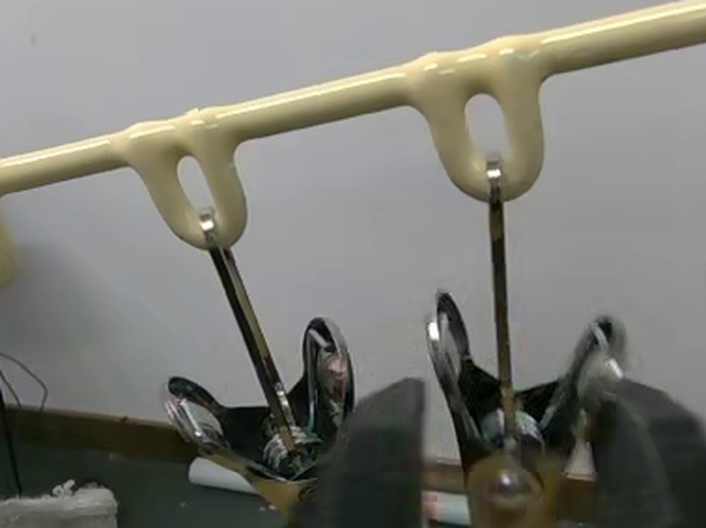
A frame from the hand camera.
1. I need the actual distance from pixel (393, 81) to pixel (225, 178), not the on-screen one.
~40 millimetres
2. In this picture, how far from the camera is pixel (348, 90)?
~158 millimetres
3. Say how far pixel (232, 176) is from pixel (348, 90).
~30 millimetres
